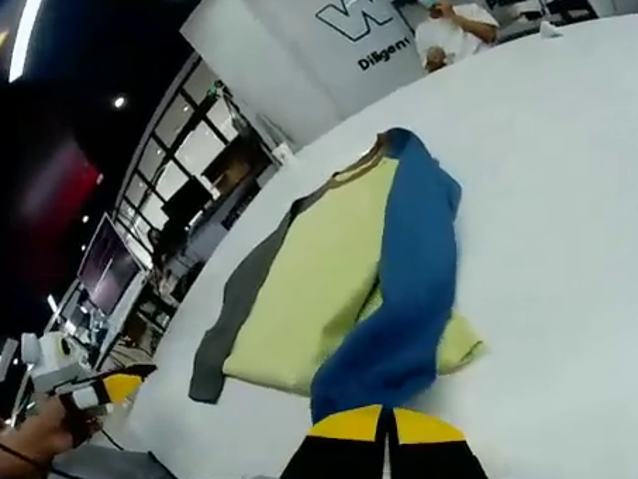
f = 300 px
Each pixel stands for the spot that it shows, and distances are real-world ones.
(1) How much distance lies between the spot at pixel column 518, row 441 and the spot at pixel column 514, row 420, point to point?
Solution: 1.2 cm.
(2) Please identify which of the spot at pixel column 540, row 275 and the spot at pixel column 582, row 345 is nearest the camera.
Solution: The spot at pixel column 582, row 345.
(3) What distance separates the spot at pixel column 527, row 145 from the camera?
Solution: 24.3 cm.
(4) What is the Euclidean distance between the spot at pixel column 527, row 145 and the spot at pixel column 582, row 345?
Solution: 22.9 cm.
(5) Of the spot at pixel column 244, row 414 and the spot at pixel column 548, row 412, which one is farther from the camera?
Solution: The spot at pixel column 244, row 414.
(6) Camera distance of the spot at pixel column 514, row 420?
Solution: 9.7 cm.
(7) The spot at pixel column 518, row 441 — depth?
Solution: 8.8 cm.
